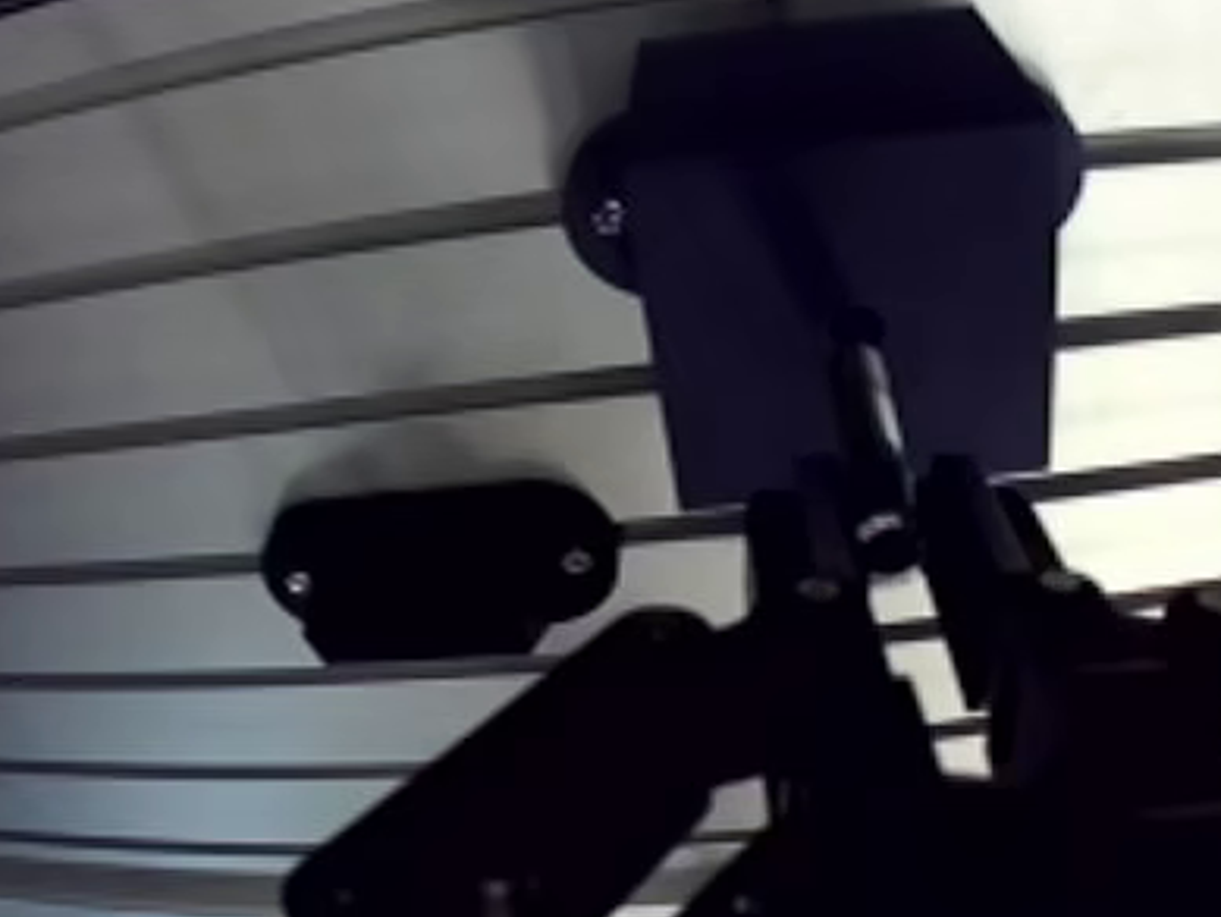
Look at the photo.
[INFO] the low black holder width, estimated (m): 0.047
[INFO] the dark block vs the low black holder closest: dark block
